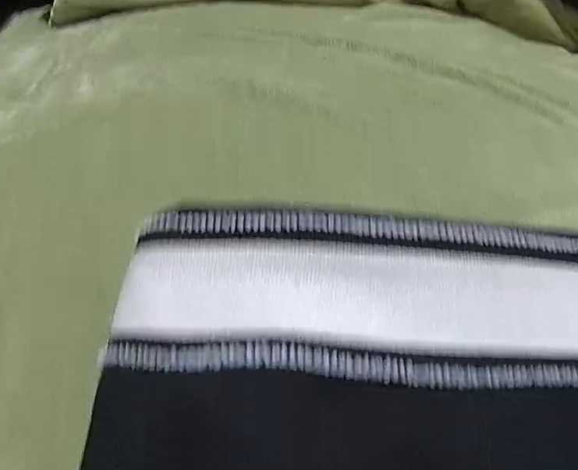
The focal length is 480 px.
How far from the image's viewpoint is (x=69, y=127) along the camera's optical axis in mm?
323

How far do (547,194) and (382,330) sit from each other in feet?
0.683

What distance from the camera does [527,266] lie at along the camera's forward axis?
0.130 meters

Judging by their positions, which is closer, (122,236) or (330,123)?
(122,236)

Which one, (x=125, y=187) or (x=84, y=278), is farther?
(x=125, y=187)

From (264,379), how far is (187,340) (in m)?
0.024

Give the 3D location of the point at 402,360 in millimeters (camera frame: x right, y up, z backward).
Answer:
(29, -31, -118)

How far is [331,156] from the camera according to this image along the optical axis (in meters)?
0.281

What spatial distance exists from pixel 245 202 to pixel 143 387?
138 mm

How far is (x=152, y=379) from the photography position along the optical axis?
0.122m

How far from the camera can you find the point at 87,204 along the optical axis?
0.249m

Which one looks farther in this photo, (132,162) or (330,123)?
(330,123)

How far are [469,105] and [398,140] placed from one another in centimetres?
10.3

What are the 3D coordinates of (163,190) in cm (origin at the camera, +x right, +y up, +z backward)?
(-6.7, 2.6, -25.5)

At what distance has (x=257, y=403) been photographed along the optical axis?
11.5 centimetres

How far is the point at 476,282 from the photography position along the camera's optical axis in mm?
127

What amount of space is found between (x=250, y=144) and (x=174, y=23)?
0.312m

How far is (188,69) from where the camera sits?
0.393 metres

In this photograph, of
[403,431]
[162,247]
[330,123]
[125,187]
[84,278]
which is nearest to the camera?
[403,431]

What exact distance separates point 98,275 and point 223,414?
0.120m

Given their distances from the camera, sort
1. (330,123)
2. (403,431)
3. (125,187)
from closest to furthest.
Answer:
(403,431) < (125,187) < (330,123)

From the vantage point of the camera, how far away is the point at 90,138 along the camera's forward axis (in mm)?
306

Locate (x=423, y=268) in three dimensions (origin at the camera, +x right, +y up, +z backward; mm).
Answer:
(37, -8, -129)
